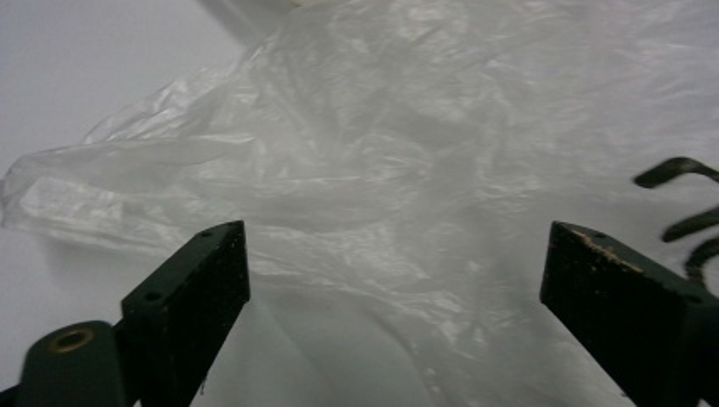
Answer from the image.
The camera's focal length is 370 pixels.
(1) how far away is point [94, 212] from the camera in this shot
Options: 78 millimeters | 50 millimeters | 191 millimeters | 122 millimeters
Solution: 122 millimeters
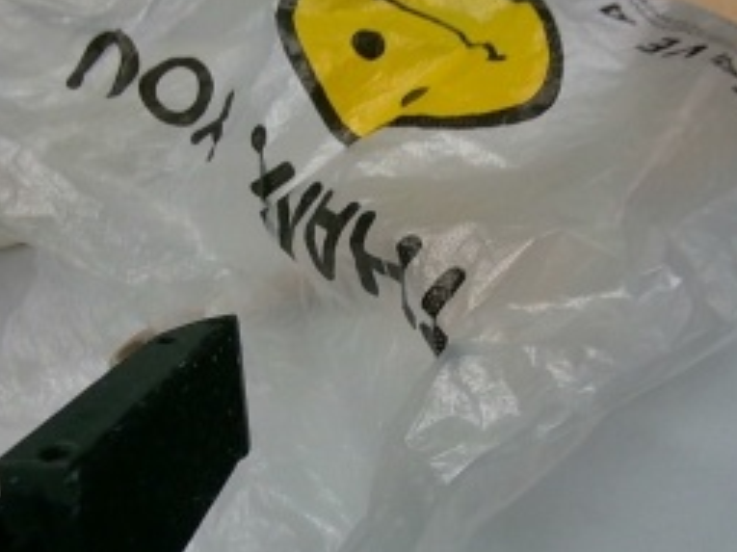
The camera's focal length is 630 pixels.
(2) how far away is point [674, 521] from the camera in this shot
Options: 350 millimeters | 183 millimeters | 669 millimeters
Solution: 183 millimeters
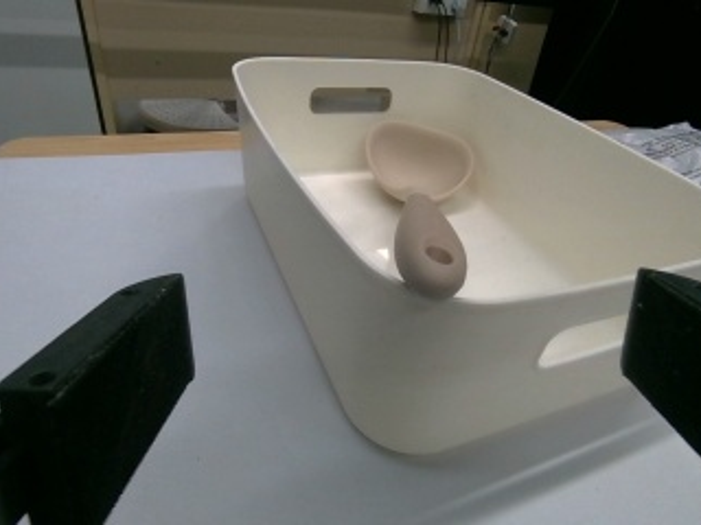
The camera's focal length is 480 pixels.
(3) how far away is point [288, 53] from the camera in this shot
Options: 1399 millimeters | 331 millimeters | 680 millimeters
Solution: 1399 millimeters
